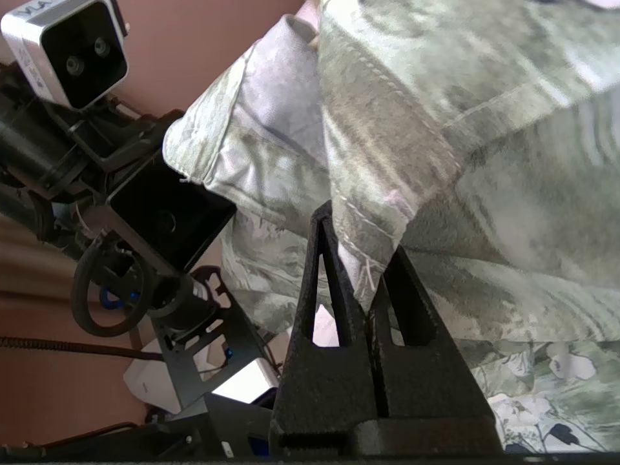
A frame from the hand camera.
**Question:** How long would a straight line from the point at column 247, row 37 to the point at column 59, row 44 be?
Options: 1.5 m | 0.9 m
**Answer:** 1.5 m

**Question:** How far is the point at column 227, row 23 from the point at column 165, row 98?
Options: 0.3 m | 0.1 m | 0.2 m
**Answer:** 0.3 m

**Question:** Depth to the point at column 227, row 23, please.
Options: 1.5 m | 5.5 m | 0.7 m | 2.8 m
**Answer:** 1.5 m

